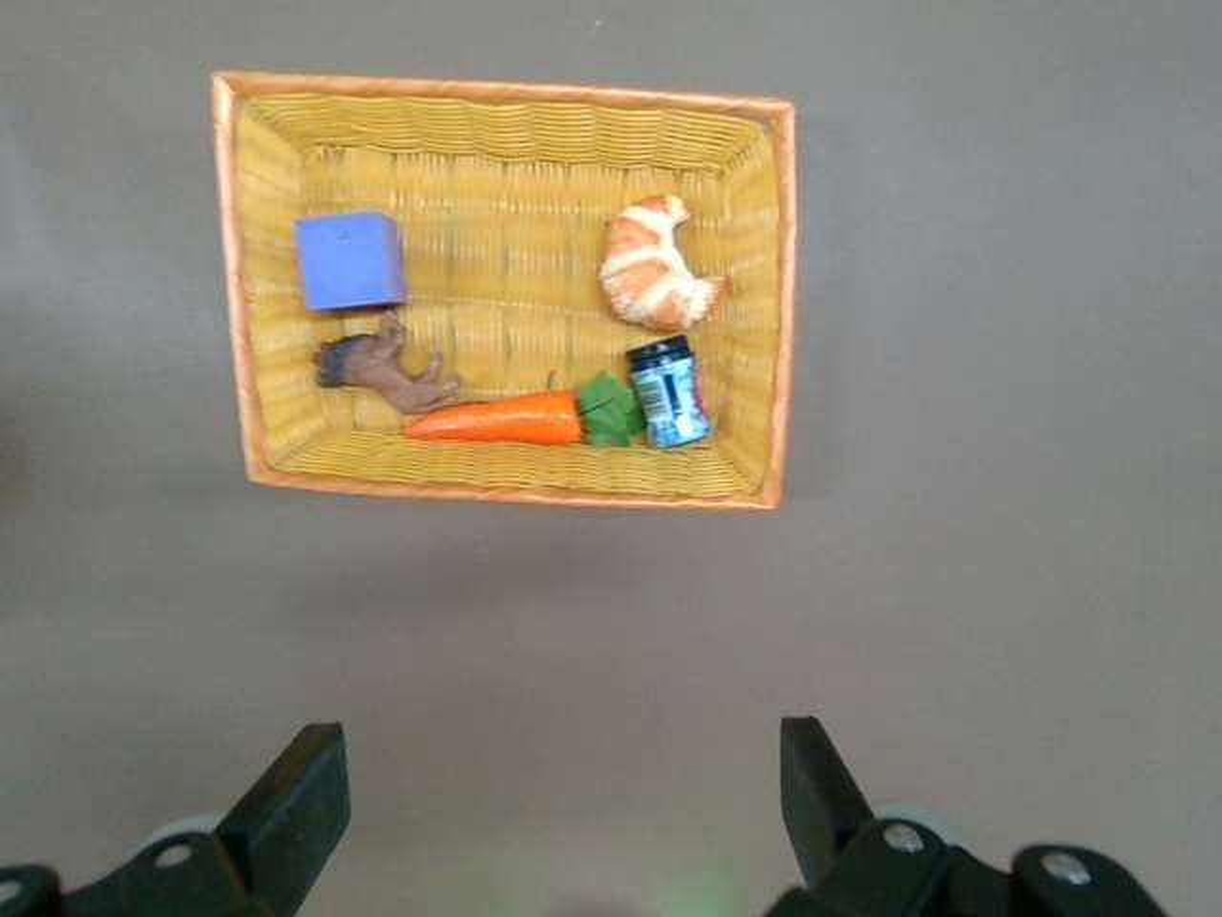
The physical length of the small jar comes to roughly 3.1 inches.
The small jar is roughly 1.7 inches across.
For the purple block, the width is 2.7 inches.
The real-world width of the yellow basket is close to 15.4 inches.
Between the carrot located at (541, 419) and the purple block located at (350, 253), the distance is 7.0 inches.
